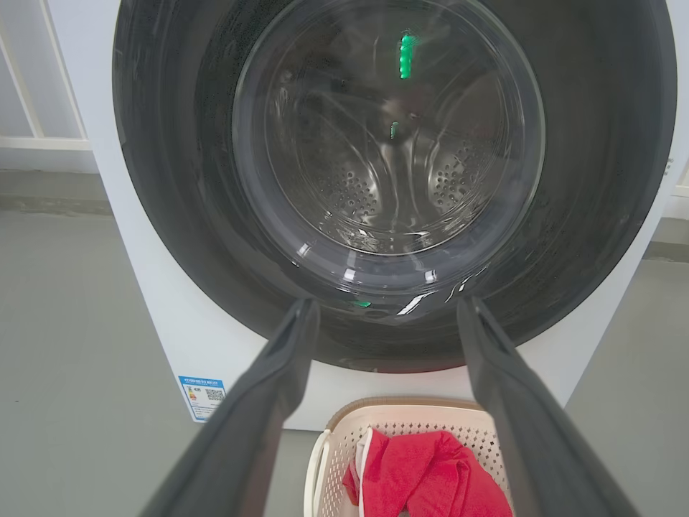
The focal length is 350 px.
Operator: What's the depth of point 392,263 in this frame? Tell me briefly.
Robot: Depth: 45.7 cm.
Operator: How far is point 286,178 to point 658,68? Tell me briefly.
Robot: roughly 36.5 cm
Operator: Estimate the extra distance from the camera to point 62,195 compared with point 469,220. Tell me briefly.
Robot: Something like 100.7 cm.
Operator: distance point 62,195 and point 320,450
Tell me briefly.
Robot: 148.5 cm
